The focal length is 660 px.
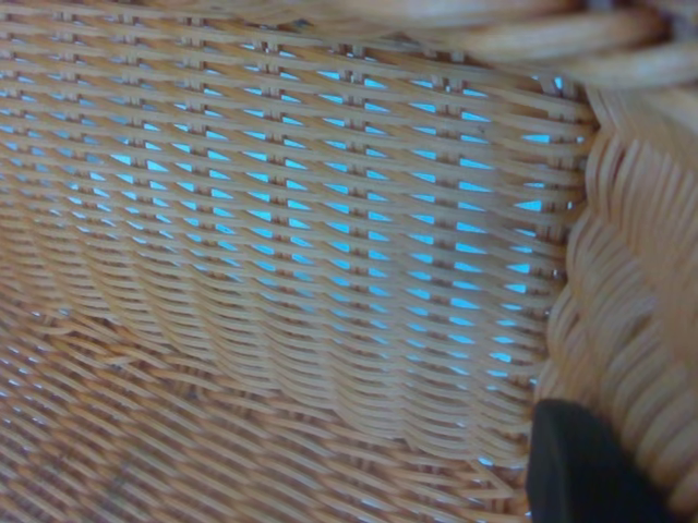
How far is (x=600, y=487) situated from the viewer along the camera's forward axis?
3.60 inches

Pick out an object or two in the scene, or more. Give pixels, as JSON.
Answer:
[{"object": "brown basket", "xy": [305, 217]}]

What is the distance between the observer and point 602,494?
90 mm
